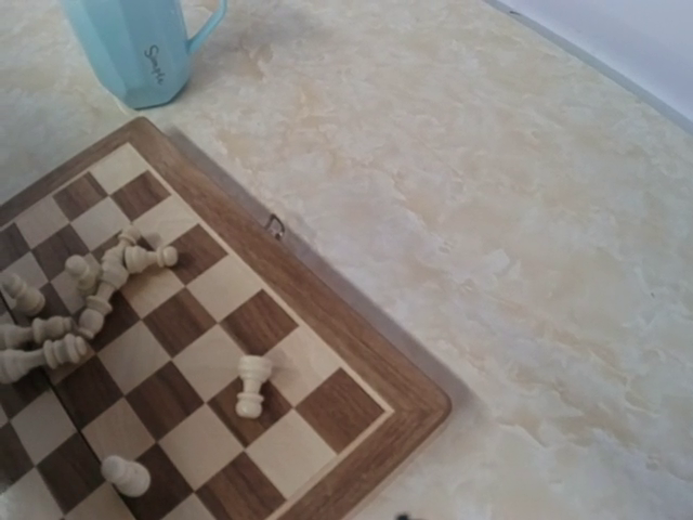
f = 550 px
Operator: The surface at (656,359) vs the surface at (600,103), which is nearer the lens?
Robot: The surface at (656,359) sits closer.
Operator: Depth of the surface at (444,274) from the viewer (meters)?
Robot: Roughly 0.317 metres from the viewpoint.
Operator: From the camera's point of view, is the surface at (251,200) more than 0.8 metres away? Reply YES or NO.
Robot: NO.
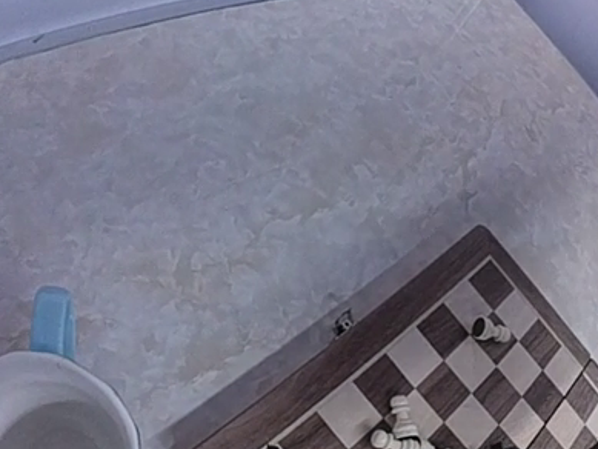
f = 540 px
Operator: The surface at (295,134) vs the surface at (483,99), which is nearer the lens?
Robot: The surface at (295,134) sits closer.
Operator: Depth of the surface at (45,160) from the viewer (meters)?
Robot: Roughly 0.353 metres from the viewpoint.
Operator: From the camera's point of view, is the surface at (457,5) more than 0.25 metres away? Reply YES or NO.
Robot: YES.
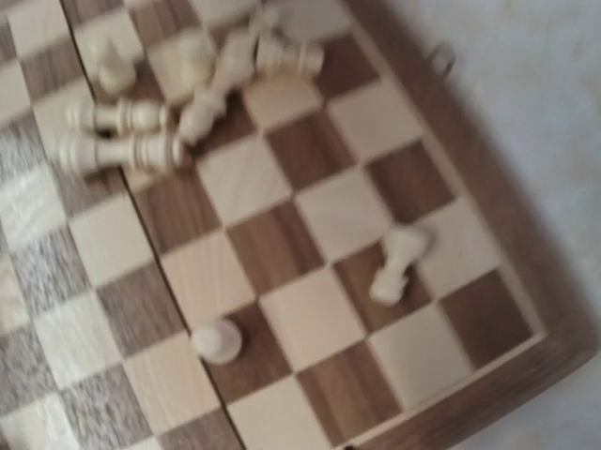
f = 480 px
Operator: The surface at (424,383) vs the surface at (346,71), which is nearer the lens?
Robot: The surface at (424,383) sits closer.
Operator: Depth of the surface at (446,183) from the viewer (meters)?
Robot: Roughly 0.188 metres from the viewpoint.
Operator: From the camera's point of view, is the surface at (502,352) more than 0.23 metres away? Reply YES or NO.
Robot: NO.
